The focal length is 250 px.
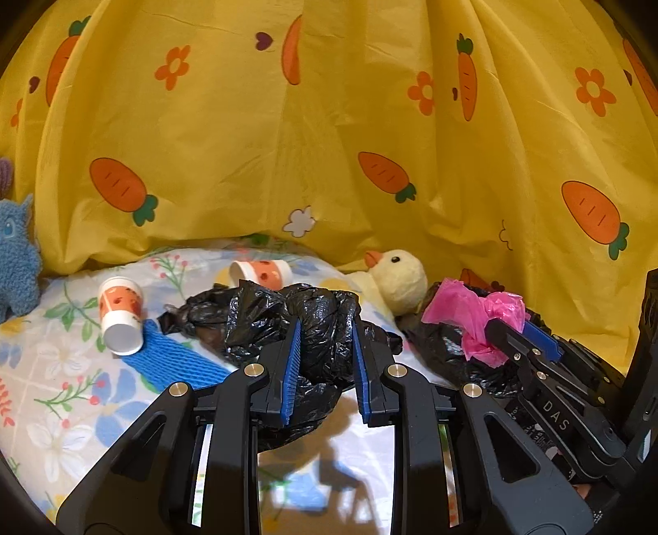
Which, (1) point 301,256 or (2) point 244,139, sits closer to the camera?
(2) point 244,139

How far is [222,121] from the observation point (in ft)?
1.000

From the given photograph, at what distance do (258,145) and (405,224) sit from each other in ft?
1.366

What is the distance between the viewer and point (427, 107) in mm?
375

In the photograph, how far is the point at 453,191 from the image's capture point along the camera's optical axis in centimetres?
48.8

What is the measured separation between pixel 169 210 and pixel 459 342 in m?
0.493

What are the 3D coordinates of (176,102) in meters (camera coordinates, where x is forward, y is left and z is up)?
(0.285, 0.238, 0.255)

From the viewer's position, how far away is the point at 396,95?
0.387 meters

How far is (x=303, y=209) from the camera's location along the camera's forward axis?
0.444 m

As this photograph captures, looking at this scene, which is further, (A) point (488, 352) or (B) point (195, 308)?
(B) point (195, 308)

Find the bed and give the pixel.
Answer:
(62,371)

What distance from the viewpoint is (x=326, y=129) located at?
46.8cm

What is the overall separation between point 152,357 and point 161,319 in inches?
2.31

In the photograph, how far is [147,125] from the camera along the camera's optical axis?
0.297m

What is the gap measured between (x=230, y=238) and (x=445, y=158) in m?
0.477

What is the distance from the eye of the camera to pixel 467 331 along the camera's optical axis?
157mm

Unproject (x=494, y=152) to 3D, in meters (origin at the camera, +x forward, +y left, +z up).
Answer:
(0.336, -0.299, 0.194)

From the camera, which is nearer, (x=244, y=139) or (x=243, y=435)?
(x=243, y=435)
